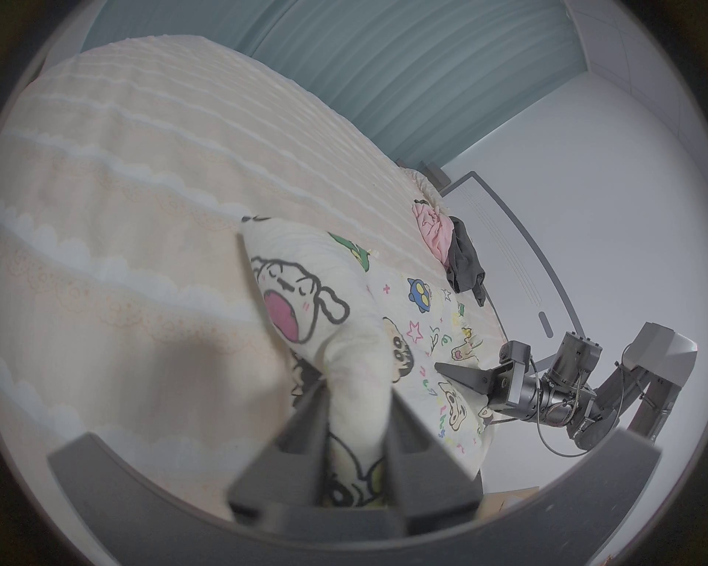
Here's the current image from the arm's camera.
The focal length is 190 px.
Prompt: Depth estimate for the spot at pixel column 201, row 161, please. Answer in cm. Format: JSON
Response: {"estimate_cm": 12.1}

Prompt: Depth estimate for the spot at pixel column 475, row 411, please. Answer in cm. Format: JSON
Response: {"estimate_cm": 17.1}

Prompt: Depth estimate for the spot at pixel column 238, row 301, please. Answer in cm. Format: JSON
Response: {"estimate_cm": 10.2}

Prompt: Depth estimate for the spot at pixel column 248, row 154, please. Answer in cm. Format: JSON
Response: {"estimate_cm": 16.9}

